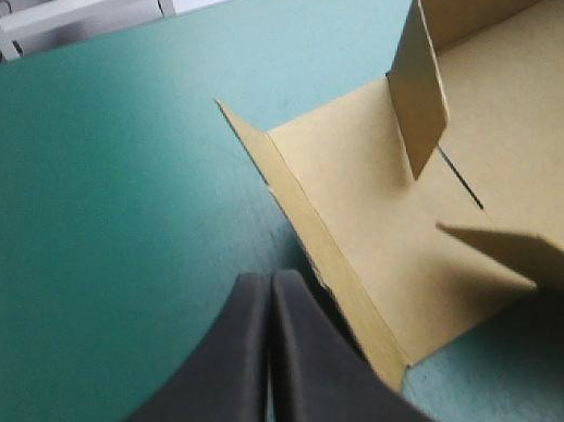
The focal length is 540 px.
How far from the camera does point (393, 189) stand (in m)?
0.387

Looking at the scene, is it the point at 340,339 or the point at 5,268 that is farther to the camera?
the point at 5,268

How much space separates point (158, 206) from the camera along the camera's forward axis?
0.415 meters

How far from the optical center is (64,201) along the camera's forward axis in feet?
1.386

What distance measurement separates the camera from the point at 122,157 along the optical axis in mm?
448

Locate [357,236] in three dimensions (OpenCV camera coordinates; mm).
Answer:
(52, 17, 373)

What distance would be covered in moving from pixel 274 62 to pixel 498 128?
21.8 cm

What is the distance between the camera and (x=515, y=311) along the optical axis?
354 millimetres

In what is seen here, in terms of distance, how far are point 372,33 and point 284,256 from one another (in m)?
0.268

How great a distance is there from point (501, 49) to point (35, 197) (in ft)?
1.244

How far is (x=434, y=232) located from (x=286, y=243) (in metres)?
0.102

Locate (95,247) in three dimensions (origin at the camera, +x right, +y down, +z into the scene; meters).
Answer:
(-0.137, 0.027, 0.396)

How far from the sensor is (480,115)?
0.397 m

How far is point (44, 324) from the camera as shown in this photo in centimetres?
36.3

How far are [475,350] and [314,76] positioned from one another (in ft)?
0.900

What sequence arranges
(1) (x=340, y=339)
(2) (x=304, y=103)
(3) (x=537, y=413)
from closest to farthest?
(1) (x=340, y=339)
(3) (x=537, y=413)
(2) (x=304, y=103)

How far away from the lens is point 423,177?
1.272ft

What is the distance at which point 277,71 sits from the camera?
0.503m

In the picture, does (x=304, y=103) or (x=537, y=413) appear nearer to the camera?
(x=537, y=413)

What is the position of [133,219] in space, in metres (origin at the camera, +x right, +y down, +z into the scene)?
(-0.113, 0.006, 0.409)

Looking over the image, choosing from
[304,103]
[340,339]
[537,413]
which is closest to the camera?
[340,339]

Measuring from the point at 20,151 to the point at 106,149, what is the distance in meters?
0.075

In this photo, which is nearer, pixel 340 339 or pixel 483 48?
pixel 340 339
